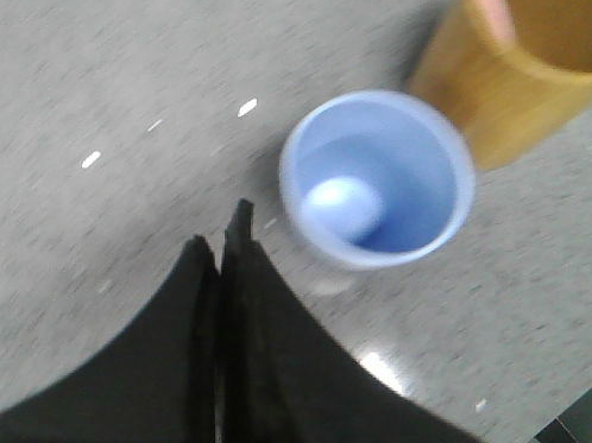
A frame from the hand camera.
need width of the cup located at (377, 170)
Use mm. About 83 mm.
